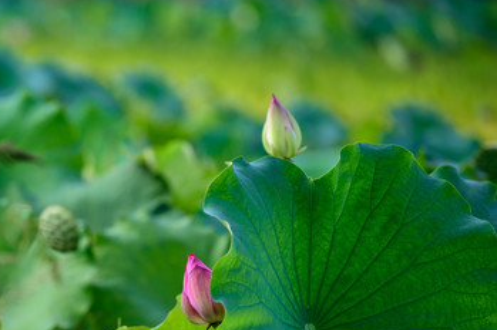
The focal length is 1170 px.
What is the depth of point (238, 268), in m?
1.634
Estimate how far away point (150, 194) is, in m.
2.457
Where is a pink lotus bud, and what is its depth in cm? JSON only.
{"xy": [200, 295], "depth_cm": 163.2}
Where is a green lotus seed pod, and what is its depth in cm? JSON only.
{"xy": [59, 228], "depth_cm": 208.9}
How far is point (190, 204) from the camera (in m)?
2.621
